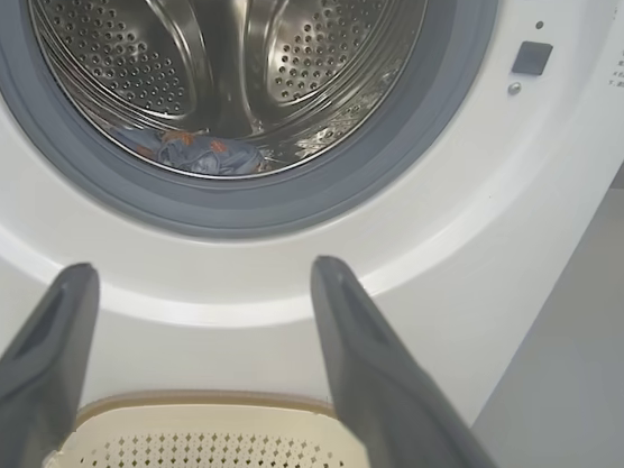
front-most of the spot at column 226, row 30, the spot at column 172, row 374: spot at column 172, row 374
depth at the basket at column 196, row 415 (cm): 51
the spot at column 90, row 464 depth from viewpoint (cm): 49
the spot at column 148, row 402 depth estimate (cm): 49
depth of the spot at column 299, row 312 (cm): 48
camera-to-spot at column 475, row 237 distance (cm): 46
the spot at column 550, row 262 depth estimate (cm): 49
